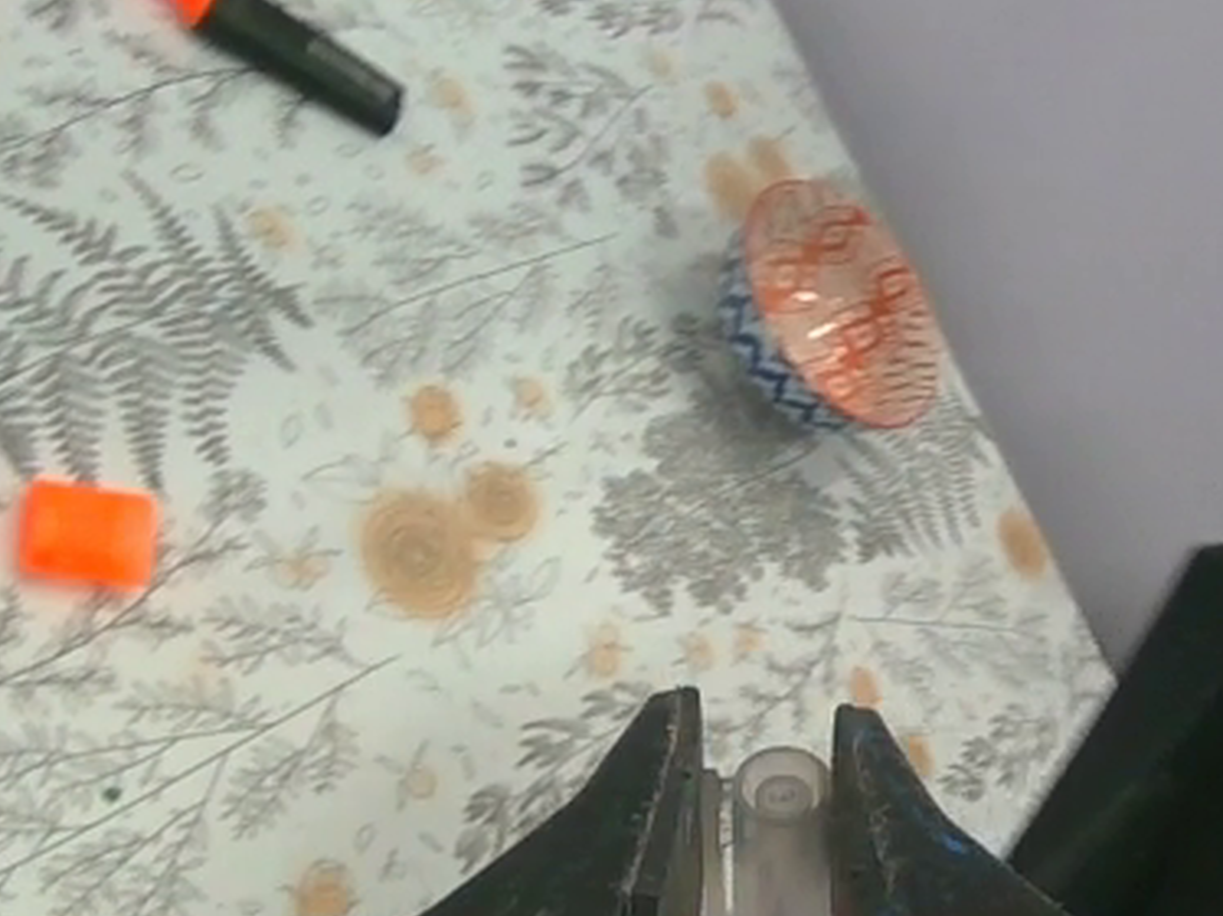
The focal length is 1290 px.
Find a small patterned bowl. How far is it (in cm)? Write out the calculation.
Pixel: (822, 302)
Edges: (755, 203), (897, 427)
Size in the image = sqrt((897 - 755)**2 + (427 - 203)**2) = 265 px
True size ~ 11.4 cm
Distance = focal length * true size / size in the image = 1290 * 11.4 / 265 = 55.5 cm
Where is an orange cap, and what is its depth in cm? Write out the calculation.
Pixel: (89, 534)
Edges: (81, 580), (94, 489)
Size in the image = sqrt((94 - 81)**2 + (580 - 489)**2) = 92 px
True size ~ 2.5 cm
Distance = focal length * true size / size in the image = 1290 * 2.5 / 92 = 35.1 cm
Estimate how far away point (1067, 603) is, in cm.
70.8
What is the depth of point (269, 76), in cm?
45.0
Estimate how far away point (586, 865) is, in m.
0.09
